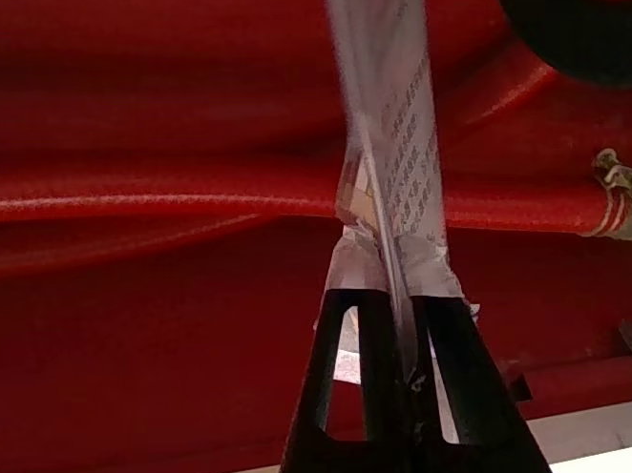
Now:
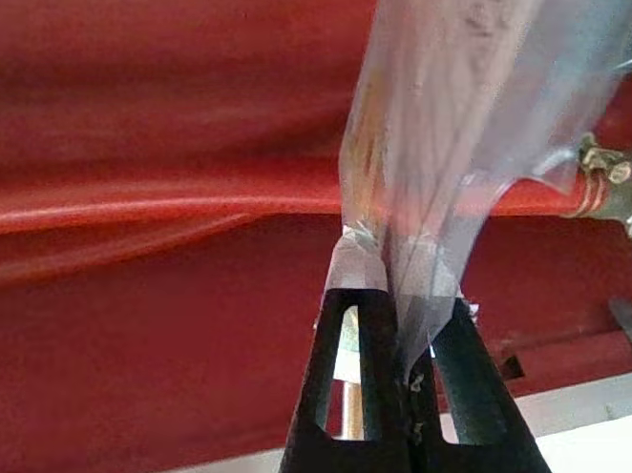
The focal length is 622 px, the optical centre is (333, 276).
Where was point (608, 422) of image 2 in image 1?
[616, 451]
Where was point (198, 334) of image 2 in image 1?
[196, 339]
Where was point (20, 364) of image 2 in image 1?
[7, 362]
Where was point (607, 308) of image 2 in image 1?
[617, 332]
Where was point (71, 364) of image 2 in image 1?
[61, 365]
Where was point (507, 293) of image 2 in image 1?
[515, 313]
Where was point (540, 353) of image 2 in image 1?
[548, 375]
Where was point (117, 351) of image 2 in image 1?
[111, 353]
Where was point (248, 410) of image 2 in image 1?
[245, 421]
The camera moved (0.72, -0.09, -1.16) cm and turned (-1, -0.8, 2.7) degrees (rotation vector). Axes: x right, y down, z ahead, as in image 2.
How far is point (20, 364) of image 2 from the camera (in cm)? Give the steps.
Match in image 1: (7, 362)
Lens distortion: small
With the camera's turn undone = (7, 362) rotated by (1, 0.8, -2.7) degrees = (23, 365)
Disparity in x = 23 - 20 = 3 px, too small to triangulate
Estimated depth ≈ 26.7 cm
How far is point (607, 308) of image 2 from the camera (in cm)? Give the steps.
Match in image 1: (617, 332)
Lens distortion: small
With the camera's turn undone = (617, 332) rotated by (1, 0.8, -2.7) degrees = (629, 308)
Disparity in x = 629 - 607 = 22 px
Pixels from centre = 629 - 333 = 296 px
Depth = (focal length × move right - pixels from centre × move ahead) / disparity = (622 × 0.72 - 296 × (-1.16)) / 22 = (447.84 - (-343.36)) / 22 = 791.2 / 22 = 36.0 cm
